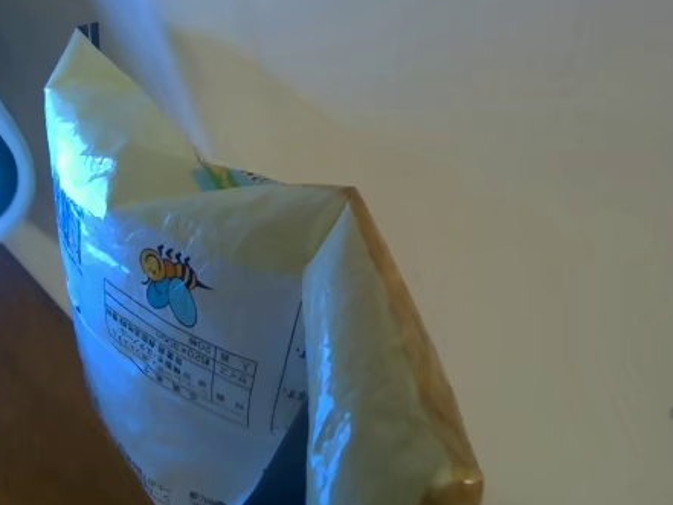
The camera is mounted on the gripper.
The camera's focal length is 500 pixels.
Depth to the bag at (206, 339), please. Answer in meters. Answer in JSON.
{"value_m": 0.112}
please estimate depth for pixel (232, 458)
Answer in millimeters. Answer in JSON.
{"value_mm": 117}
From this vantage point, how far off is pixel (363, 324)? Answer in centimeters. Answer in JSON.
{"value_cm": 7.9}
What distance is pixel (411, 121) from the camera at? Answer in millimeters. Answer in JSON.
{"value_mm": 186}
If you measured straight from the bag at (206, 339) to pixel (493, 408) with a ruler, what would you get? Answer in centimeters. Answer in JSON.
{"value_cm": 25.6}
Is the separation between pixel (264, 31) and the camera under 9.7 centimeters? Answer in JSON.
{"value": false}
